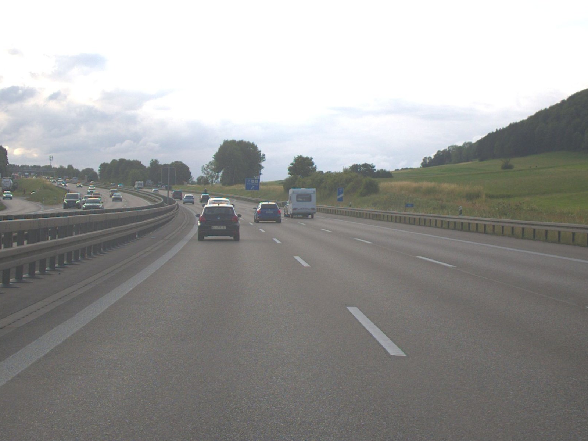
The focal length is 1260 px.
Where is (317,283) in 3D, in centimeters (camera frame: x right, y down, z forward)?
(47, 127, 2551)

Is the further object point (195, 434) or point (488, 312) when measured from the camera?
point (488, 312)

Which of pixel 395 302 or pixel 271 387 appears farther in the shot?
pixel 395 302

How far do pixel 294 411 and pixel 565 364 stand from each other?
4.02 meters

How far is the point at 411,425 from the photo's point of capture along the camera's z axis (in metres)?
9.06

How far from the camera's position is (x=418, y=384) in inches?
439

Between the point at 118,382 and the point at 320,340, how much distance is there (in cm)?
405

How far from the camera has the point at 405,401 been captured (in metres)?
10.1

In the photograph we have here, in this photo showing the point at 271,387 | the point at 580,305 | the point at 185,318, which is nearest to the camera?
the point at 271,387

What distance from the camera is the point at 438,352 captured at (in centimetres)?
1360

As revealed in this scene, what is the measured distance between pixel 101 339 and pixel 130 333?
2.27ft

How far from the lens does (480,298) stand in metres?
21.6

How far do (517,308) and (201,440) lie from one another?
1174cm

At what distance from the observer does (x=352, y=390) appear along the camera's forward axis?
10753 mm

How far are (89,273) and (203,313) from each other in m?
9.79

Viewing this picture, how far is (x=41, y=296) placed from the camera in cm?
2069

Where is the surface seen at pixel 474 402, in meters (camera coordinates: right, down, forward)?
(1.45, 1.44, 10.08)

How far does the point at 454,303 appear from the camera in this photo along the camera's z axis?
2053 cm

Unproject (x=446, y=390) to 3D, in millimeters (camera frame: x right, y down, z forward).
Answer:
(1309, 1445, 10838)

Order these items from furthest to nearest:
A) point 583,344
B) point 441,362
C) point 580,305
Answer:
point 580,305 → point 583,344 → point 441,362

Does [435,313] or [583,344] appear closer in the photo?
[583,344]

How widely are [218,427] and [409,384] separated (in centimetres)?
265

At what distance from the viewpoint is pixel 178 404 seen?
9.92 meters
